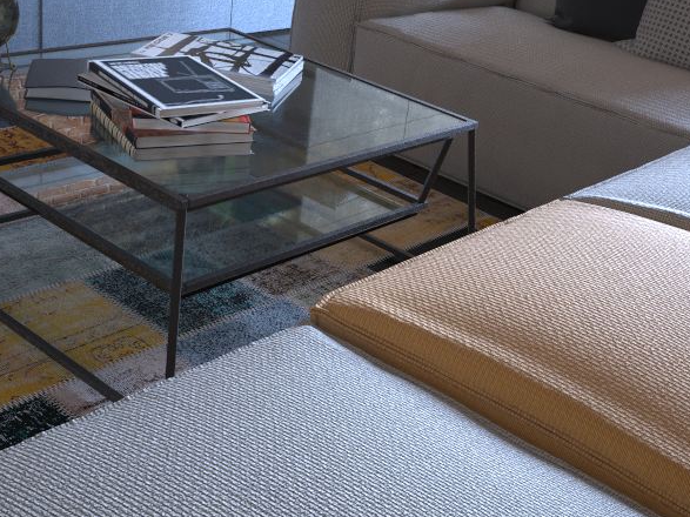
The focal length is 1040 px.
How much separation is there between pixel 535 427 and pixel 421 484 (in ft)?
0.81

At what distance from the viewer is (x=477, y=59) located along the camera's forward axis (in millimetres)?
2774

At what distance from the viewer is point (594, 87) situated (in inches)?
103

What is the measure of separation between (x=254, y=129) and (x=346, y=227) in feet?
1.08

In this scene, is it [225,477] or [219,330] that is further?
[219,330]

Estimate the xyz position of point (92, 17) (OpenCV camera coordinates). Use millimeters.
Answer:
(-835, -803, 3526)

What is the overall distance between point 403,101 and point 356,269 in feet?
1.32

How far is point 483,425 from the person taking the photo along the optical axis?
1250 mm

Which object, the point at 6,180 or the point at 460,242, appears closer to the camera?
the point at 460,242

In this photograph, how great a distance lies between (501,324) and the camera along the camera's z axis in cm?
138

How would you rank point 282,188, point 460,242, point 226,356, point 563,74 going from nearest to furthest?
point 226,356
point 460,242
point 282,188
point 563,74

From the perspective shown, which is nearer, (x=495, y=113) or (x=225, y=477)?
(x=225, y=477)

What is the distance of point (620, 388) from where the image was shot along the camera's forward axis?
49.9 inches

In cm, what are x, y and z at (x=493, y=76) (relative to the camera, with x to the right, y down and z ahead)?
(39, -48, 273)

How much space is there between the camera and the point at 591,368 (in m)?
1.30

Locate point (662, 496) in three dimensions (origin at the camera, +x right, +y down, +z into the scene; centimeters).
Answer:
(36, 27, 117)

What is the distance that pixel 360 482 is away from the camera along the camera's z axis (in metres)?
1.06

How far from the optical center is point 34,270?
218 centimetres

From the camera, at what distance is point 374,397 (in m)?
1.25

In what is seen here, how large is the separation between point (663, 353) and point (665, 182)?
2.39ft

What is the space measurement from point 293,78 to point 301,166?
1.71ft

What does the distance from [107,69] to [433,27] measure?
1371 mm

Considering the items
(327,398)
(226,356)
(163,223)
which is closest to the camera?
(327,398)
